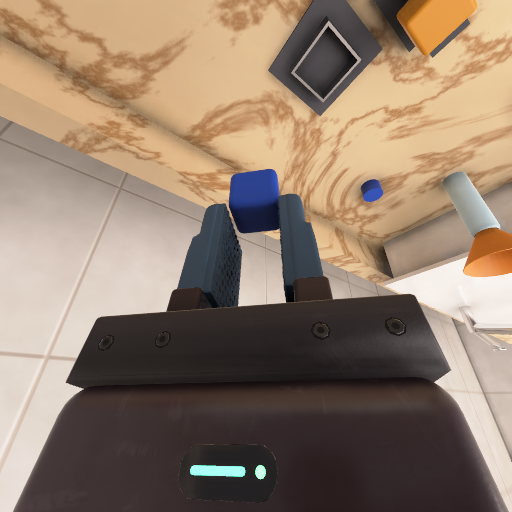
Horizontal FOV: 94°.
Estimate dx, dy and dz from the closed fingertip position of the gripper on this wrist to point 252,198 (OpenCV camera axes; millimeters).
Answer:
(-3, -13, -12)

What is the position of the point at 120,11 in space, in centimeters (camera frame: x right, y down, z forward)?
(-15.9, -28.8, 28.2)

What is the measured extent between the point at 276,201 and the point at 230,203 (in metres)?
0.023

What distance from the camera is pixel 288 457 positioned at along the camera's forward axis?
0.149ft

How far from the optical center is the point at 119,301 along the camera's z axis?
0.750 meters

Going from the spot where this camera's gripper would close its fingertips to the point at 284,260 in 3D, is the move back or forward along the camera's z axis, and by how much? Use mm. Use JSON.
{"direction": "back", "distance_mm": 43}

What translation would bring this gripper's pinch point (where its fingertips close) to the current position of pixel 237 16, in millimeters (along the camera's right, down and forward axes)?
(-23, -269, 154)

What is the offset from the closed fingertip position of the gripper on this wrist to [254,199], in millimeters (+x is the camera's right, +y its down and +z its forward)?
(-2, -12, -13)

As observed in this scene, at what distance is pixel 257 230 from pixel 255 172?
3.1cm

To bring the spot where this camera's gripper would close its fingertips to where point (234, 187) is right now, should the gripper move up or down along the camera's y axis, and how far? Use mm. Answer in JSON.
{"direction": "up", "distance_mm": 20}

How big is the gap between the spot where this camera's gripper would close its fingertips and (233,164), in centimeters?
37.1

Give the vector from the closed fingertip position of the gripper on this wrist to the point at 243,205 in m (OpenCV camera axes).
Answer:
(-0.007, -0.009, -0.011)

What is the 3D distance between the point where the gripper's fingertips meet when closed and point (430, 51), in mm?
300

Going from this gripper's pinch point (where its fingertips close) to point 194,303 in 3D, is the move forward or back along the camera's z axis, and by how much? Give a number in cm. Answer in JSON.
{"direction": "back", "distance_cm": 5.1}

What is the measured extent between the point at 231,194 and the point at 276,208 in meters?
0.024

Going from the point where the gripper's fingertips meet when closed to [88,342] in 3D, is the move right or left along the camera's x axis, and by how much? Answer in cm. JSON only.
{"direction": "left", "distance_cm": 5.1}

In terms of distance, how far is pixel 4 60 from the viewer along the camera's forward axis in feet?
0.953

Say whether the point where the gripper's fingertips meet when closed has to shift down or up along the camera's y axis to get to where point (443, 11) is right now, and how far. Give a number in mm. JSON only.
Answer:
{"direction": "up", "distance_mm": 217}

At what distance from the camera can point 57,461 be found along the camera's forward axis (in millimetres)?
52

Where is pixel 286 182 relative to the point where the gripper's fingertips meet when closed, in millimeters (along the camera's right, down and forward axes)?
(62, -137, 368)
